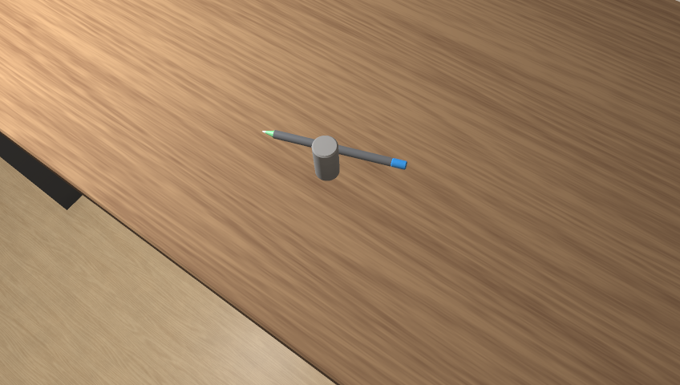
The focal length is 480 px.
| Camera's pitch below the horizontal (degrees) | 63 degrees |
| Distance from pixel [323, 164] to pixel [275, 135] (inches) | 2.7 in |
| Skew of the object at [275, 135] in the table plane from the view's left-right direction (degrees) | 17 degrees |
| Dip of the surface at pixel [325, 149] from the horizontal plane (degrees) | 0 degrees |
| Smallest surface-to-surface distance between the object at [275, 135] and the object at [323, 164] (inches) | 0.3 in |
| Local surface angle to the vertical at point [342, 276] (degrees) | 90 degrees |
